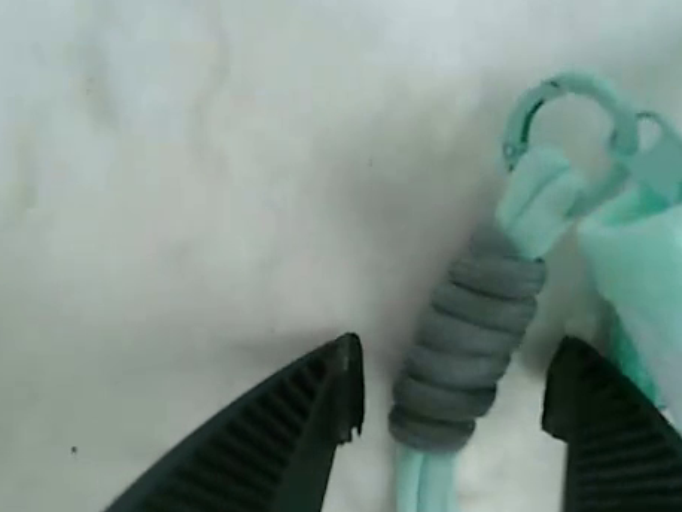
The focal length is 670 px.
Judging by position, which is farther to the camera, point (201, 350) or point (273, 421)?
point (201, 350)

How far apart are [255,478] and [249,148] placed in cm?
6.9

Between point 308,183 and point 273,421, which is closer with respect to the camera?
point 273,421

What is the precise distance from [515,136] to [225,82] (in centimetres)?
6.0

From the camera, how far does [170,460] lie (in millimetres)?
98

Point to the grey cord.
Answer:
(465, 329)

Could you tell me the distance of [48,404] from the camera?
0.143 metres

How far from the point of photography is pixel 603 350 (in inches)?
5.77

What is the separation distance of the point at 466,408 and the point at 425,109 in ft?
0.199

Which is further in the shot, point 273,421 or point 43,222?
point 43,222

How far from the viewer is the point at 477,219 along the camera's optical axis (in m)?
0.141

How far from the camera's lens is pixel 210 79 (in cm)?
13.6

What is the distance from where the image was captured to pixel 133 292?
0.141 metres

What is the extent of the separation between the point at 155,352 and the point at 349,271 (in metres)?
0.043

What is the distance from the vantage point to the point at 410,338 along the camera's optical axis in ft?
0.475

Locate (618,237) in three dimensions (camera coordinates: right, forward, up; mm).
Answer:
(48, 112, 3)

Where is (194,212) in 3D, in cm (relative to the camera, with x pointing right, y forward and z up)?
(-3.0, 13.9, 0.9)

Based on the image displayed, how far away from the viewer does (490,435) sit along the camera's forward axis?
149 millimetres
